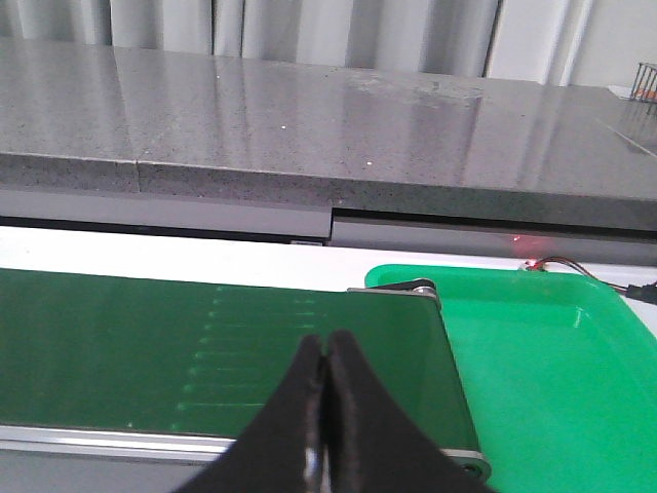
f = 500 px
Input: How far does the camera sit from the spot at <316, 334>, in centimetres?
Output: 37.5 centimetres.
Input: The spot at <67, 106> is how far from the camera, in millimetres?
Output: 711 millimetres.
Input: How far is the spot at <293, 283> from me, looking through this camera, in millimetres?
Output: 545 millimetres.
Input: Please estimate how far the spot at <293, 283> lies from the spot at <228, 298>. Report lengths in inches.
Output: 5.8 inches.
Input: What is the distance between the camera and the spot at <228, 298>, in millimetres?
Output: 403 millimetres.
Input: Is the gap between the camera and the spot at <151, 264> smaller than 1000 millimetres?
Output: Yep.
